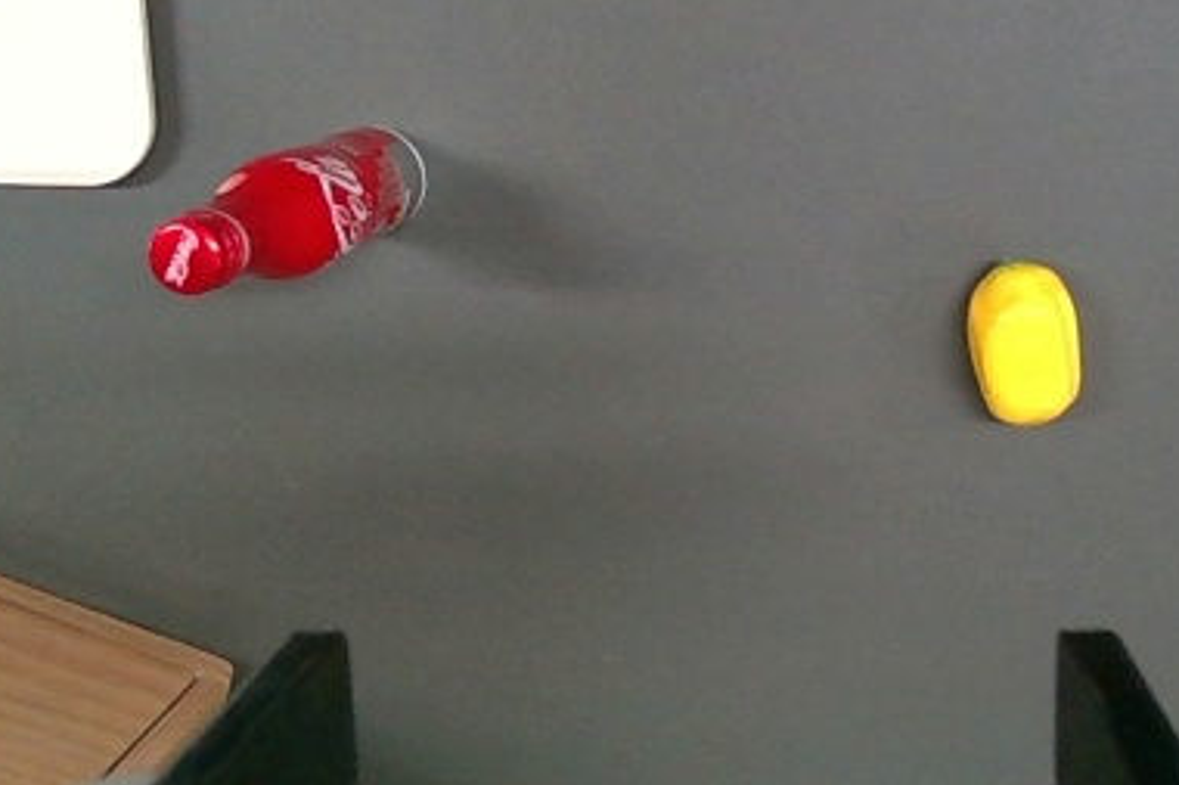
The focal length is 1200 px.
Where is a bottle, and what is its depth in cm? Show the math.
Pixel: (293, 209)
Edges: (270, 157), (304, 273)
Size in pixels = sqrt((304 - 270)^2 + (273 - 157)^2) = 121 px
Real size ≈ 4.9 cm
Distance from the camera = focal length * real size / size in pixels = 1200 * 4.9 / 121 = 48.6 cm
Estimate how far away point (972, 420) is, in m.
0.605
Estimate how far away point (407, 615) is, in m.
0.634
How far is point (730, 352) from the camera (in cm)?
60.1
